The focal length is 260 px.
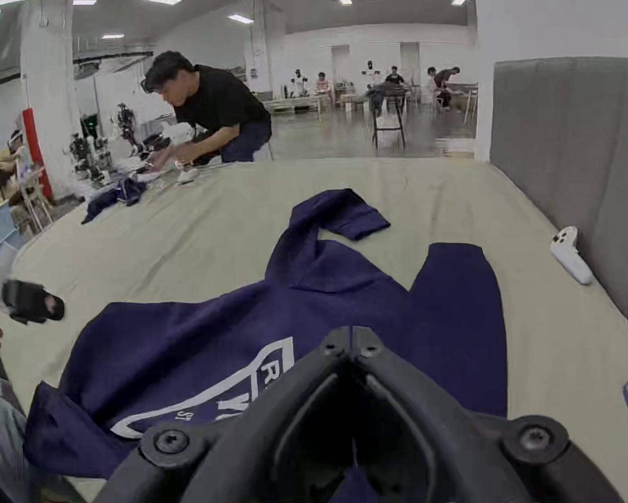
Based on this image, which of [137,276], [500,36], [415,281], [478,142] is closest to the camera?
[415,281]

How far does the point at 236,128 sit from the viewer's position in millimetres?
1259

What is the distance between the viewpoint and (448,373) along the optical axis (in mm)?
255

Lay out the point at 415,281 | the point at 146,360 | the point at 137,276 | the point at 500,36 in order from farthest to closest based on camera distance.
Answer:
the point at 500,36 > the point at 137,276 > the point at 415,281 > the point at 146,360

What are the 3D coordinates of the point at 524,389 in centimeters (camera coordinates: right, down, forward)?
(22.6, 16.8, 20.8)

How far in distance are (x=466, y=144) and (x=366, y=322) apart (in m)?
3.335

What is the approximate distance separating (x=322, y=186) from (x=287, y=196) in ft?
0.348

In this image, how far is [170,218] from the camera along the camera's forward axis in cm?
70.7

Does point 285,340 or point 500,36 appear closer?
point 285,340

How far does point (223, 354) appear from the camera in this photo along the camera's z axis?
32.8 cm

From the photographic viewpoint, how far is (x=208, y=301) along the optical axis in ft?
1.328

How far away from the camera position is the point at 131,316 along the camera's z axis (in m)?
0.375

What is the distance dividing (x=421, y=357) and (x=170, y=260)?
0.508 m

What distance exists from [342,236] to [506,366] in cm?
36.6

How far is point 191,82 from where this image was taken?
1.029m

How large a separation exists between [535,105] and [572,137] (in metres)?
0.180

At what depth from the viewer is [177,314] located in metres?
0.380

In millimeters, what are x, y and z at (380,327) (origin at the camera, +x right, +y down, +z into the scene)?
(82, 100, 326)

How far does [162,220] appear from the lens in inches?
27.82

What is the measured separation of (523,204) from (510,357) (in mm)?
469

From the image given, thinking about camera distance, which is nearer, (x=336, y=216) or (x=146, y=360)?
(x=146, y=360)

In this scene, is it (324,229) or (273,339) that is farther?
(324,229)

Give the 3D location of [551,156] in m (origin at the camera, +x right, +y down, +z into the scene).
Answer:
(0.531, -0.199, 0.398)
